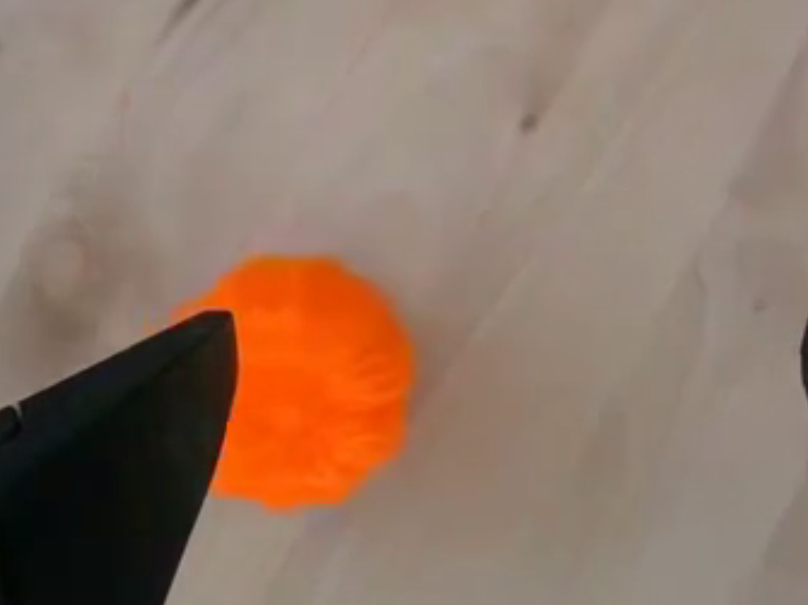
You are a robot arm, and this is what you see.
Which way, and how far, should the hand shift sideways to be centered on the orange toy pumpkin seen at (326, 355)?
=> 2.9 cm left
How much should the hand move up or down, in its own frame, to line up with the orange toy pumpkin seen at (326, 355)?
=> 2.1 cm down
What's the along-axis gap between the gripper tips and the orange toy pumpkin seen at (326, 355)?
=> 3.3 cm
